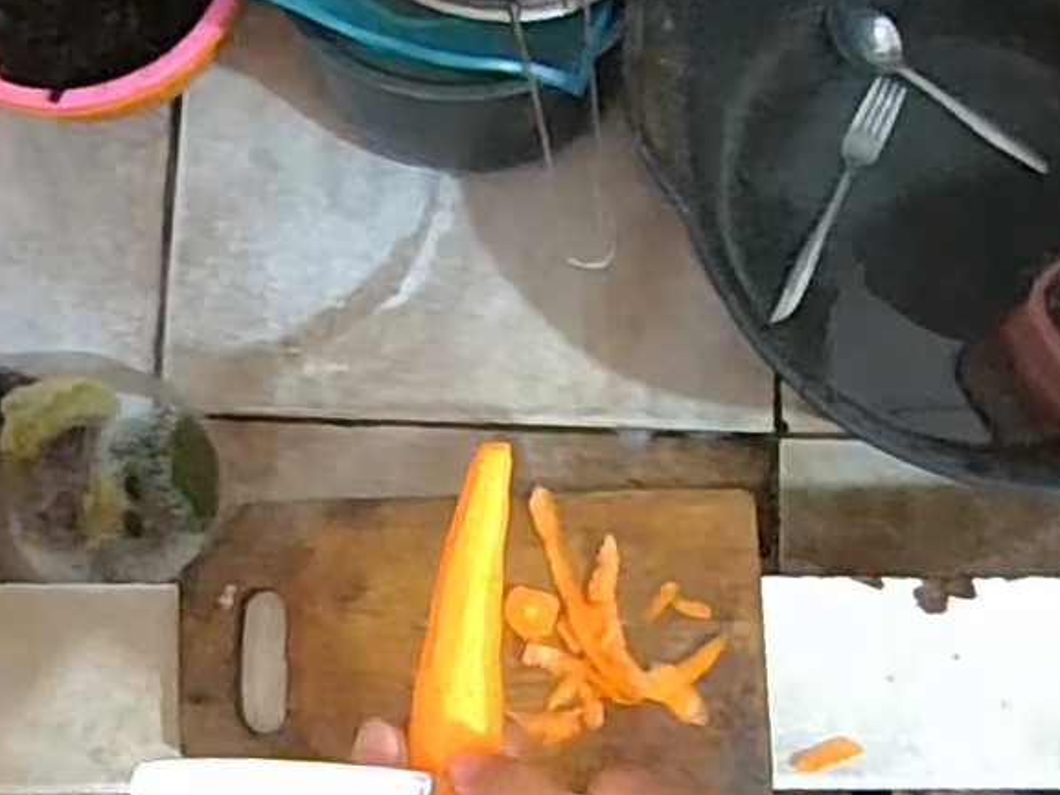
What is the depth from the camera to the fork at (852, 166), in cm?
72.3
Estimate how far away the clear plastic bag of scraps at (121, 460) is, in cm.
68.8
